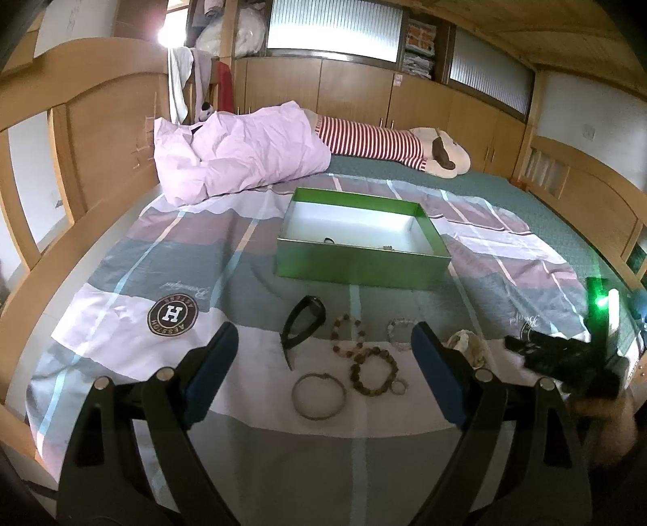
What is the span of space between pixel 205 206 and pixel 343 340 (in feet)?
1.522

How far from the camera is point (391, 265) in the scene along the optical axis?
37.0 cm

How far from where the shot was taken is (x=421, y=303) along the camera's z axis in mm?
379

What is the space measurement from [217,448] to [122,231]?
0.503 m

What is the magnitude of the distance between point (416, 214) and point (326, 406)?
0.433 metres

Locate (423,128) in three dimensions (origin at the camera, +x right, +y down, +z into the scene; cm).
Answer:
(51.4, -65.6, 107.9)

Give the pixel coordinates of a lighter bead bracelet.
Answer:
(349, 335)

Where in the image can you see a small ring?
(398, 388)

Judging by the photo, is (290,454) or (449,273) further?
(449,273)

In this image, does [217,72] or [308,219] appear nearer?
[308,219]

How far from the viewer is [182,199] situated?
1.738 feet

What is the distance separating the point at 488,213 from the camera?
0.738m

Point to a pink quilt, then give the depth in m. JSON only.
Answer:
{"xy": [239, 153], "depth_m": 0.609}

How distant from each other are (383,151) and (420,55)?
886 mm

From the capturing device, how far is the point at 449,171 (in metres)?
0.978

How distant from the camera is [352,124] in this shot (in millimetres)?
1045

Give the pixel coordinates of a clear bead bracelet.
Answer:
[400,332]

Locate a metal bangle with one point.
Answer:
(318, 396)

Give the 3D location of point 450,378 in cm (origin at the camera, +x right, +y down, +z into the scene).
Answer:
(4.5, 4.3, 7.3)

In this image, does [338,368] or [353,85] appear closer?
[338,368]

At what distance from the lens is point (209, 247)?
1.410 ft

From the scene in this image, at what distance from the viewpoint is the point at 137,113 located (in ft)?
1.358

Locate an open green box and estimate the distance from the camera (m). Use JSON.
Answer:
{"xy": [360, 268], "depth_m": 0.378}
